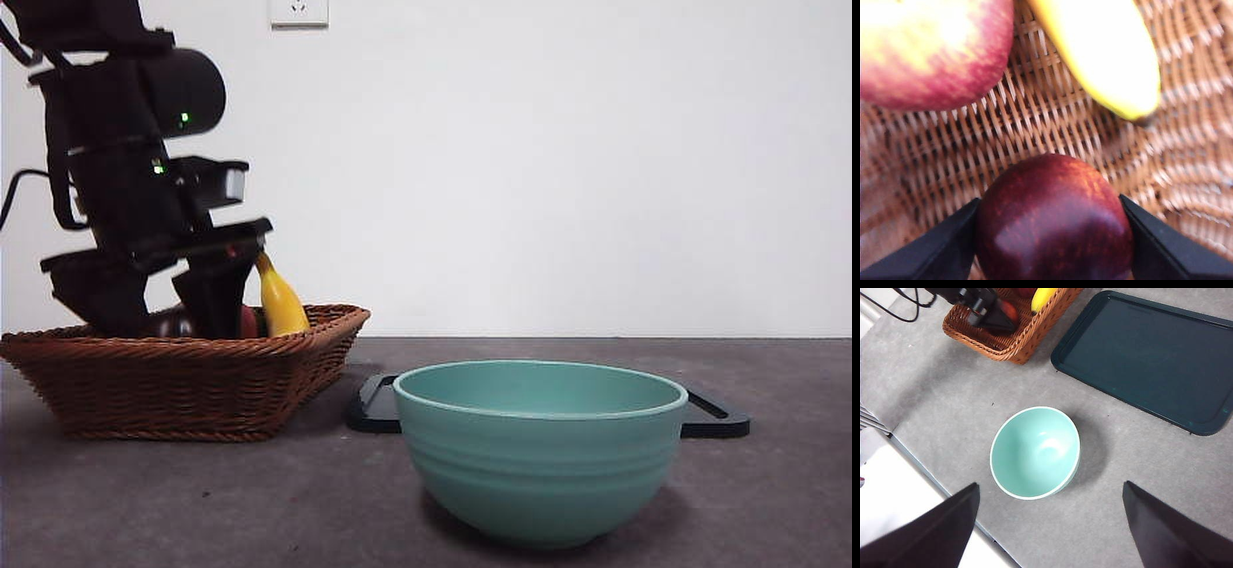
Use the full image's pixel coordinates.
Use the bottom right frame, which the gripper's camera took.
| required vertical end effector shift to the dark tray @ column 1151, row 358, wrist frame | up by 3 cm |
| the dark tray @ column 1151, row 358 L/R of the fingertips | right |
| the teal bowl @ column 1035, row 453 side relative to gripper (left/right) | left |
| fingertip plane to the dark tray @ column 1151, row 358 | 28 cm |
